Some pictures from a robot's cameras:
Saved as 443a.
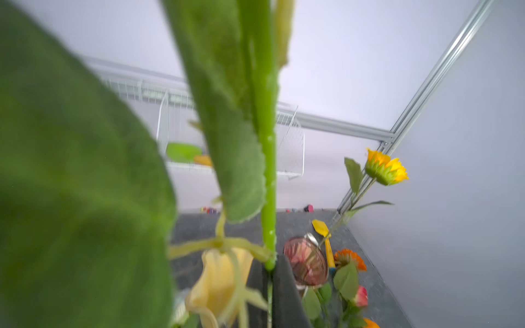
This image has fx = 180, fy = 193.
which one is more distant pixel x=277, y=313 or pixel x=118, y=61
Pixel x=118, y=61.
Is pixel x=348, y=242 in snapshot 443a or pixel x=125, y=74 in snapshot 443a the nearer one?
Pixel x=125, y=74 in snapshot 443a.
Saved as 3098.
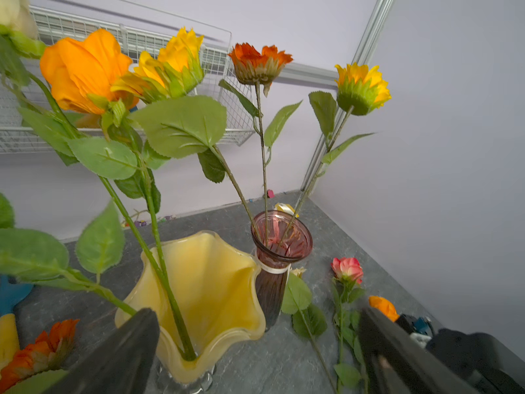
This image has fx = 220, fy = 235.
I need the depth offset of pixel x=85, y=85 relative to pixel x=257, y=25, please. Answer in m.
Roughly -0.294 metres.
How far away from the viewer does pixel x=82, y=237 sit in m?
Roughly 0.163 metres.
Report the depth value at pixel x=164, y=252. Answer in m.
Roughly 0.254 metres.
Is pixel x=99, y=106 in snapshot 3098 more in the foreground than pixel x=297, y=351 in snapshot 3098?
Yes.
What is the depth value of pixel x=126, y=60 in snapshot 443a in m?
Roughly 0.408 metres.
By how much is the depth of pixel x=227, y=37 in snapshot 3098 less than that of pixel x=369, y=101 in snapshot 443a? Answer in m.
0.156 metres.
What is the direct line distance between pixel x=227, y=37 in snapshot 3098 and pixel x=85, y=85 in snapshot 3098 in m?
Roughly 0.365 metres.
